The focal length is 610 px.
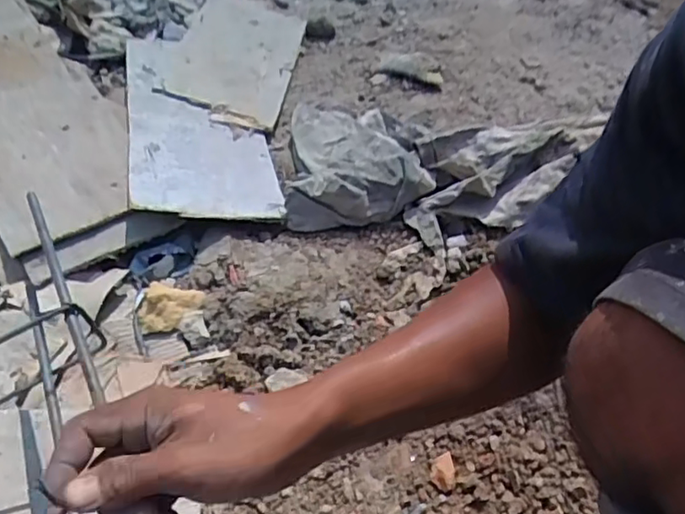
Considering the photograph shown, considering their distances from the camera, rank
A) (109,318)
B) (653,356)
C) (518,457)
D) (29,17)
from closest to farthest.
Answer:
(653,356) → (518,457) → (109,318) → (29,17)

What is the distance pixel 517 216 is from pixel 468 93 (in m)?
0.325

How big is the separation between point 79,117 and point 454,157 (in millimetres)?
502

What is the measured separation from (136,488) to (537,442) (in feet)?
1.487

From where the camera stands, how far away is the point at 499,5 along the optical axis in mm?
1259

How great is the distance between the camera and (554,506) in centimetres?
57.7

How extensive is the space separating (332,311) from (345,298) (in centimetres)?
2.5

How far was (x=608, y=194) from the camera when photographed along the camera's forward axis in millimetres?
309

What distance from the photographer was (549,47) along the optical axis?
1133 millimetres

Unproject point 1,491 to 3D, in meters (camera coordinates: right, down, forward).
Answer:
(-0.291, 0.200, 0.520)

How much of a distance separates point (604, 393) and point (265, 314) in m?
0.498

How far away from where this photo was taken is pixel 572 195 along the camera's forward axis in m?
0.362

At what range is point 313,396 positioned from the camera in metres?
0.335

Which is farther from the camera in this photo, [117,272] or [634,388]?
[117,272]

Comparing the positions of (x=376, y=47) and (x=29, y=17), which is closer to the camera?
(x=29, y=17)

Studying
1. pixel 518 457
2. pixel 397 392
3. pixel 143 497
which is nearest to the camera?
pixel 143 497

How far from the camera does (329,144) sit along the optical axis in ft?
2.851

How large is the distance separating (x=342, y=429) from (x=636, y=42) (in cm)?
112.3

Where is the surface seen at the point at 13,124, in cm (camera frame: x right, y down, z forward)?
(-41.6, -16.8, 76.9)

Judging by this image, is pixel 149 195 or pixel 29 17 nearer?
pixel 149 195

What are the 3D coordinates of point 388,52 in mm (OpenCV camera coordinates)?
(83, -369, 1101)

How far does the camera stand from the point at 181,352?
2.264 ft

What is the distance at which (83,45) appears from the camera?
3.028 ft
